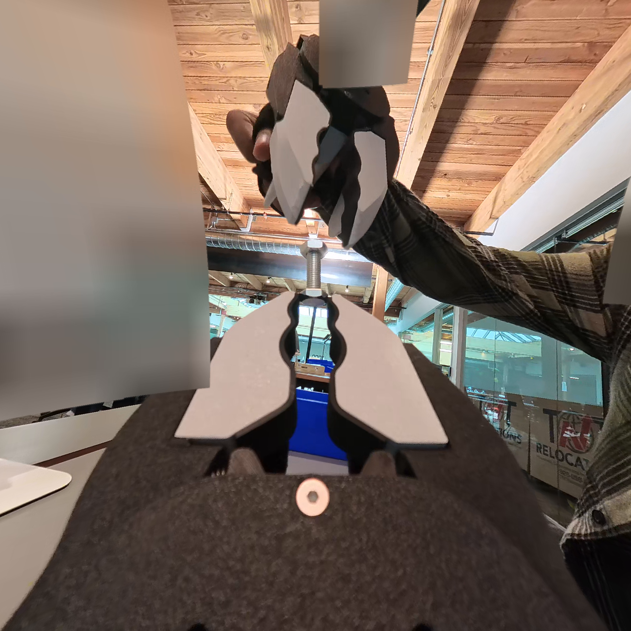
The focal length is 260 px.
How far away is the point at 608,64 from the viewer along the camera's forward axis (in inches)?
75.23

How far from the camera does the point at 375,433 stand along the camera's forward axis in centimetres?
6.5

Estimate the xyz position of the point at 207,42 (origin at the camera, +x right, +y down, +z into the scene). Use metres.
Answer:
(-0.920, -2.333, 2.263)

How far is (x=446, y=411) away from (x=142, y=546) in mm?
70

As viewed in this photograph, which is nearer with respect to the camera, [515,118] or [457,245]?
[457,245]

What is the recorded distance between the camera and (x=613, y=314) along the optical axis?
291 mm

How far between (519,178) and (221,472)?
383.8cm

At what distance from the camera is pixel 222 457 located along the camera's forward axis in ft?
0.200

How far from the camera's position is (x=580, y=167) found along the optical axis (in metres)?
2.200

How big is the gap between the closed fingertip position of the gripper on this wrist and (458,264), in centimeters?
25.7

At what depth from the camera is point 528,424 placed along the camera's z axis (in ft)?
9.266

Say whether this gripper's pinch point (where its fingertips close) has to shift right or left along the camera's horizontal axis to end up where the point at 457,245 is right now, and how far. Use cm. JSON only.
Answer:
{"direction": "right", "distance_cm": 17.2}

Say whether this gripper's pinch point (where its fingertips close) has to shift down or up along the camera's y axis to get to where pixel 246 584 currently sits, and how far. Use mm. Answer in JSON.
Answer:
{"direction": "down", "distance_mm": 50}

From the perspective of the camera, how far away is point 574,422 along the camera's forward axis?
2.315 m

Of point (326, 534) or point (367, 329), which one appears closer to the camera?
point (326, 534)

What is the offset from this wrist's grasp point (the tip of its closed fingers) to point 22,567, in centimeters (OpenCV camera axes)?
(-21.1, 19.1, 4.7)

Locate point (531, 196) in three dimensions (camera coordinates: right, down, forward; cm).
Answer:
(226.6, -125.5, 278.0)

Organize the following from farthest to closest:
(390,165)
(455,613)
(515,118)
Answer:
(515,118), (390,165), (455,613)

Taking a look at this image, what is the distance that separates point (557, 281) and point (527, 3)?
2706mm

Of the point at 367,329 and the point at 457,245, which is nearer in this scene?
the point at 367,329

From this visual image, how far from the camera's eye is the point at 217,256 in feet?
16.054

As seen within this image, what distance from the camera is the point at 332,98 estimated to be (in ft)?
0.574

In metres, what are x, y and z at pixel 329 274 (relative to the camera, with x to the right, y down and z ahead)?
(0.250, -0.709, 4.626)

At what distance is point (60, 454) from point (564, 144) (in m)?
3.576

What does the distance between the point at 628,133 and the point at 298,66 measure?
292.5cm

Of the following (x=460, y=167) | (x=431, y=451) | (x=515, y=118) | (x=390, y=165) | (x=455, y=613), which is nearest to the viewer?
(x=455, y=613)

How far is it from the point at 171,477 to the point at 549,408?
3.655m
